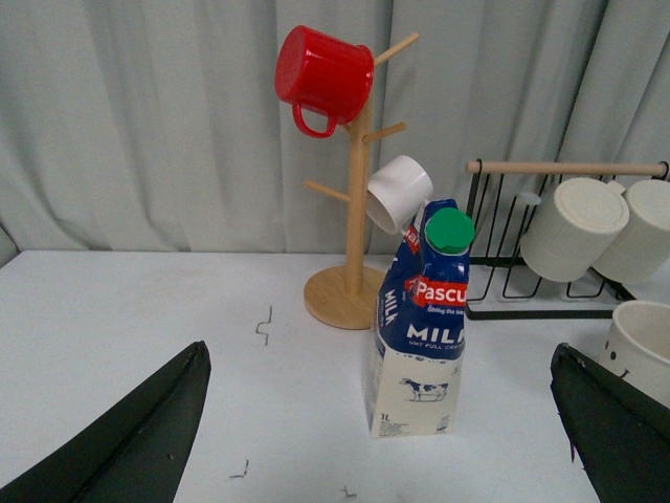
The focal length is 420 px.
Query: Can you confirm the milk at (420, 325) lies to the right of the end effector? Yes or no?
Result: Yes.
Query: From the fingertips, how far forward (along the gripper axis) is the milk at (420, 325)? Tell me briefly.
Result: Estimated 14.6 centimeters.
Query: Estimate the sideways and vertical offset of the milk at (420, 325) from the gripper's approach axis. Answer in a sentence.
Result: Go 4.9 centimeters to the right and 11.3 centimeters down.
